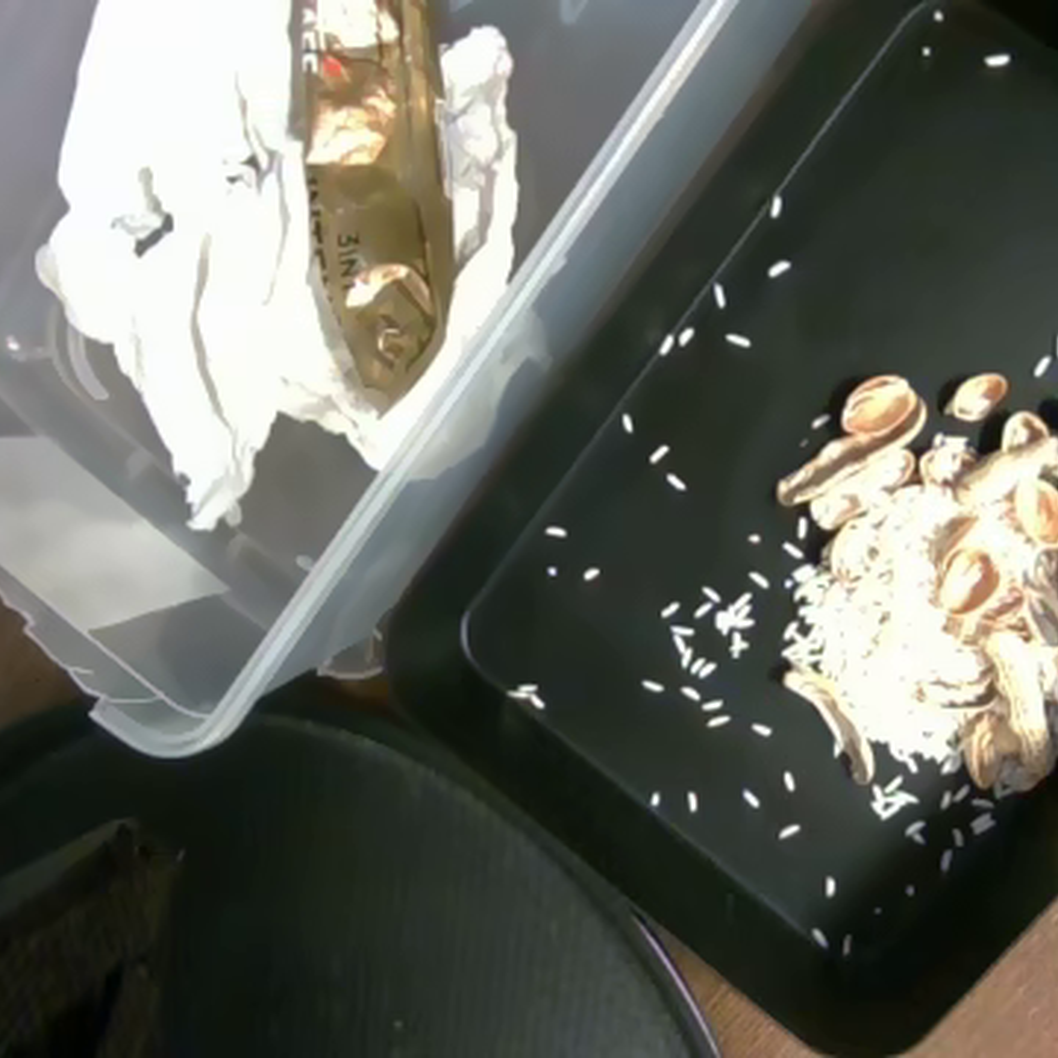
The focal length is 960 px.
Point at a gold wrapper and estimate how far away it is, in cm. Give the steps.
Location: (371, 54)
Opposite edges: (312, 202), (444, 193)
Apparent size = √((444 − 312)² + (202 − 193)²) = 132 px
Real size ≈ 3.8 cm
Depth = focal length × real size / apparent size = 960 × 3.8 / 132 = 27.6 cm
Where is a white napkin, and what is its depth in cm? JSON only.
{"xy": [174, 268], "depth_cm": 29.3}
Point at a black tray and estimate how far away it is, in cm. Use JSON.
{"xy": [971, 186], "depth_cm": 27.1}
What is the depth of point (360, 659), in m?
0.31
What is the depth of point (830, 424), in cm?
28.4
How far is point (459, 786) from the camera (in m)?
0.31
